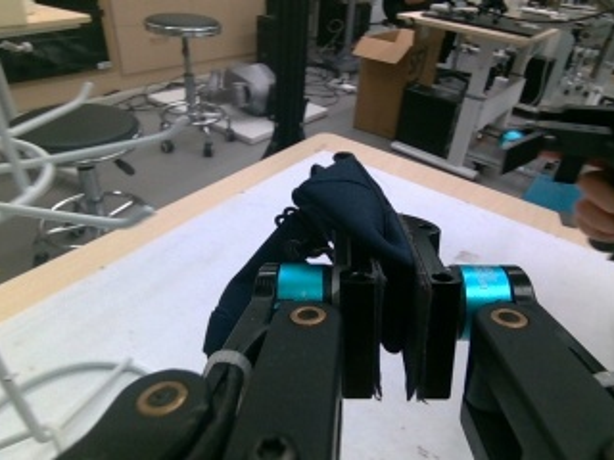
How far off is pixel <2, 179> from whoever took this picture?
=> 182.1 centimeters
How far off is pixel <568, 292> from whoever took this picture?
=> 44.5 centimeters
How far off is pixel <106, 351> from whoever took this picture?
=> 35.2 centimeters
